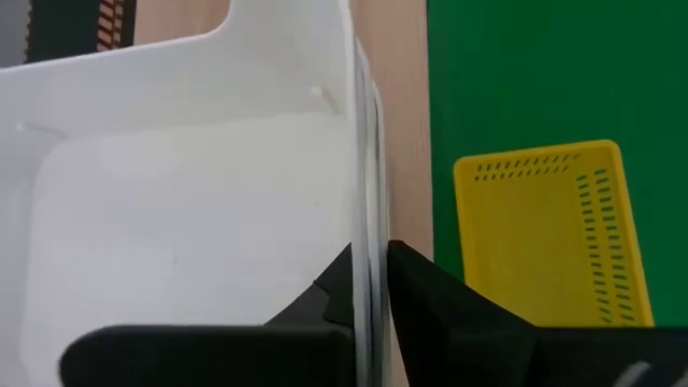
Operator: Distance from the end of the fingers to the white basket at pixel (184,204), please. I need it in centimetres.
Robot: 9.2cm away.
